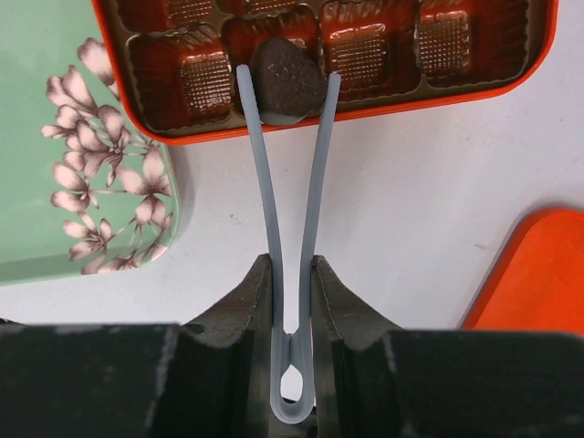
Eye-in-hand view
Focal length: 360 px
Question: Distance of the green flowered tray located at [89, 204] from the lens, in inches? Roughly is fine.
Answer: Approximately 9 in

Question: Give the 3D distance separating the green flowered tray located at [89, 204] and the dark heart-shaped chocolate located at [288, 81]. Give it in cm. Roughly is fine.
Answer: Approximately 17 cm

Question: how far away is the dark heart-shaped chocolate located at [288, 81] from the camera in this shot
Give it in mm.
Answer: Approximately 132 mm

